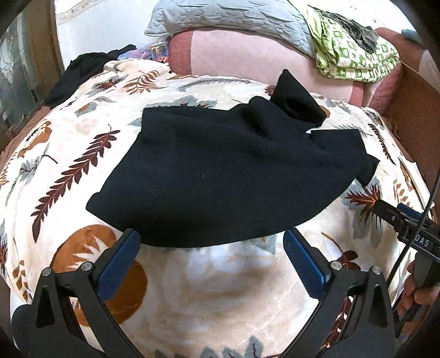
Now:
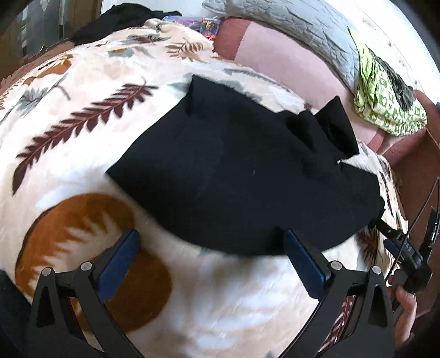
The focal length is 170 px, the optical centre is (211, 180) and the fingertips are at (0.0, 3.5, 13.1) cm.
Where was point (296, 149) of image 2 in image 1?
[248, 138]
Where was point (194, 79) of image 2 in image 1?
[144, 114]
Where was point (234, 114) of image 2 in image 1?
[180, 131]
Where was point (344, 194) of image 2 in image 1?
[313, 165]
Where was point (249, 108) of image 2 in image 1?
[194, 120]
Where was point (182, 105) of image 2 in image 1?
[139, 139]
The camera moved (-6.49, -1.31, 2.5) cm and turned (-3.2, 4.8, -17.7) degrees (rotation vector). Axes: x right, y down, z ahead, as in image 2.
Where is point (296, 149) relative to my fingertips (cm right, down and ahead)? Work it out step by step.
In image 1: (248, 138)
Lens distortion: too large to triangulate
Depth ≈ 18.1 cm
Right of the camera ≈ 10.1 cm
Down from the camera ≈ -3.7 cm
Offset = (right, down, depth) − fingertips = (10.1, -3.7, 18.1) − (0.0, 3.5, 13.1) = (10.1, -7.2, 5.0) cm
Between the fingers? no
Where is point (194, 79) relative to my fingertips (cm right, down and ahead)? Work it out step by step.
In image 1: (144, 114)
Lens distortion: too large to triangulate
Depth ≈ 19.2 cm
Right of the camera ≈ -2.3 cm
Down from the camera ≈ -12.9 cm
Offset = (right, down, depth) − fingertips = (-2.3, -12.9, 19.2) − (0.0, 3.5, 13.1) = (-2.3, -16.4, 6.1) cm
Between the fingers? no
